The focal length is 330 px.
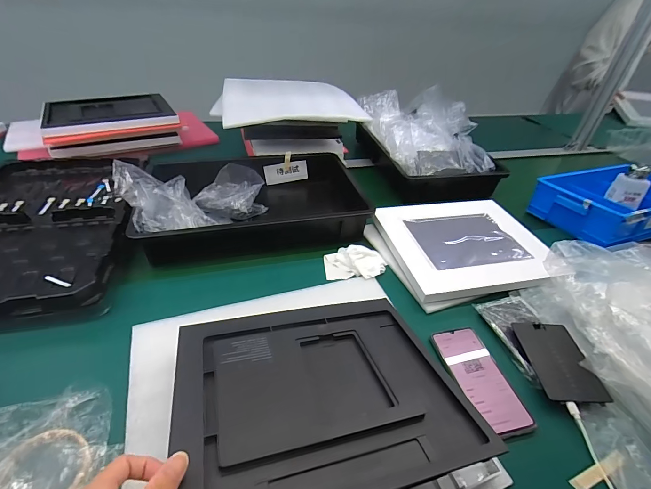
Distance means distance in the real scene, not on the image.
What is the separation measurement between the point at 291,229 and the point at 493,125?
1192mm

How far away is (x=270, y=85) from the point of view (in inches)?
31.96

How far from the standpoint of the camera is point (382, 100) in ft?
3.215

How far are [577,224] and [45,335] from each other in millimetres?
938

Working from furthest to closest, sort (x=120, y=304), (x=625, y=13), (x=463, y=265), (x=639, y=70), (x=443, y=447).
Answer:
(x=639, y=70) > (x=625, y=13) > (x=463, y=265) > (x=120, y=304) > (x=443, y=447)

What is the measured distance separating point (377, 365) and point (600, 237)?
0.567m

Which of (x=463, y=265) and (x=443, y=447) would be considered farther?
(x=463, y=265)

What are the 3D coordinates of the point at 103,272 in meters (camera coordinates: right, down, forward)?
(-0.336, 0.041, 0.498)

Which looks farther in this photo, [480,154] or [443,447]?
[480,154]

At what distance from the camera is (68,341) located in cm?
44.8

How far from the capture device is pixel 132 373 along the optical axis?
1.338ft

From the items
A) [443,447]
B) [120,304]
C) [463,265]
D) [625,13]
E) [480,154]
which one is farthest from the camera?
[625,13]

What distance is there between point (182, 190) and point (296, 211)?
291 millimetres

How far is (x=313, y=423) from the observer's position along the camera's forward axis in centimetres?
31.4

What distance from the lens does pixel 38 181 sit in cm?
71.4

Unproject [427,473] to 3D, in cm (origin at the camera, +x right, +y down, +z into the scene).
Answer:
(9.2, 20.6, 29.5)

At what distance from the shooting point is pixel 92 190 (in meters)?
0.699

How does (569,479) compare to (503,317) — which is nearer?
(569,479)

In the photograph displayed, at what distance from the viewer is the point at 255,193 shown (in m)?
0.643

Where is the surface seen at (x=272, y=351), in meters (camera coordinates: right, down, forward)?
(-0.063, 0.126, 0.389)

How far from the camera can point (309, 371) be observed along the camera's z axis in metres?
0.369

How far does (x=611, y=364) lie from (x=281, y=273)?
48.6 centimetres

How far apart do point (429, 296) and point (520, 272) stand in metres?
0.147
